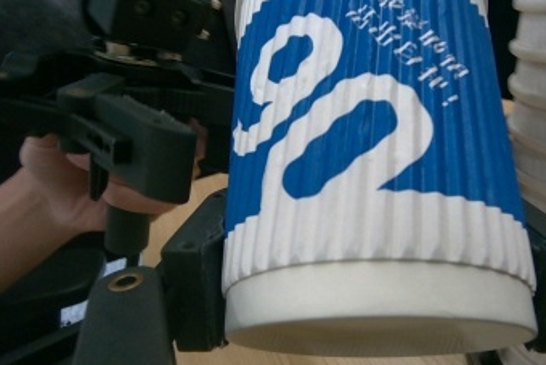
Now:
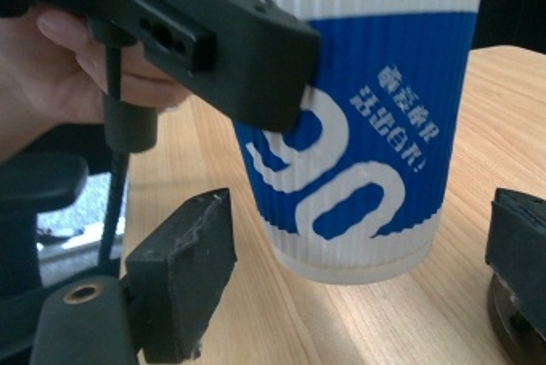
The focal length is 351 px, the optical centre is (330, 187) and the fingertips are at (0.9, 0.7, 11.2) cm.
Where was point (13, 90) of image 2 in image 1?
[44, 208]
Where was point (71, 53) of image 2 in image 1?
[86, 173]
